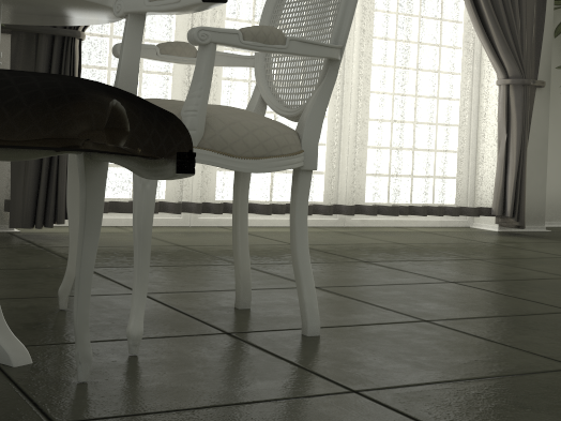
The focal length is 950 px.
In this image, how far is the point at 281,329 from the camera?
2480 mm

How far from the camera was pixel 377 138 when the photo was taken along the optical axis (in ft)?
17.6

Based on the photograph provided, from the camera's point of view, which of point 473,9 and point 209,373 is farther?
point 473,9

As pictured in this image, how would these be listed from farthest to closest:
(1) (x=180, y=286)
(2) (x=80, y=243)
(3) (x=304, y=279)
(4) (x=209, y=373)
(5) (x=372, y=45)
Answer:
(5) (x=372, y=45), (1) (x=180, y=286), (3) (x=304, y=279), (4) (x=209, y=373), (2) (x=80, y=243)

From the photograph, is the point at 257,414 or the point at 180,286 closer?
the point at 257,414

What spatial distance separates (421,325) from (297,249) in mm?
468

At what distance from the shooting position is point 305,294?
2.40m

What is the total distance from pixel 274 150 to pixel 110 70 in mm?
2566

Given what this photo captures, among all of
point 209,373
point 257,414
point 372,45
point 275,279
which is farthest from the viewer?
point 372,45

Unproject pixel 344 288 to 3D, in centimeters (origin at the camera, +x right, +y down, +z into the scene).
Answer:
(22, 26, 323)

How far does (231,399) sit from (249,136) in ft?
2.22

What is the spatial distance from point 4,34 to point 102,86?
313 cm

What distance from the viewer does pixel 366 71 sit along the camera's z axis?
5.41 metres

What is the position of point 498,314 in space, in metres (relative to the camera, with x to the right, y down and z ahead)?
(0.65, 0.31, 2.86)

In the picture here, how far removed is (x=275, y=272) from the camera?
3.55m

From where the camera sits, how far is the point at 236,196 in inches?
106

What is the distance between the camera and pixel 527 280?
3673 mm

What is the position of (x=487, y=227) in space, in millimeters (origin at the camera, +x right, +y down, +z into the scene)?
(1332, 111, 6070)

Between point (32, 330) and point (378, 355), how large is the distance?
0.83 m

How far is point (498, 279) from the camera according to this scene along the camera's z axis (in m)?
3.67

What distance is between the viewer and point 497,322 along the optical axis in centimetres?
271

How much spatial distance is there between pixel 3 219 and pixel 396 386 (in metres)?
3.03

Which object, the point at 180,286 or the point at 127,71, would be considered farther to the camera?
the point at 180,286
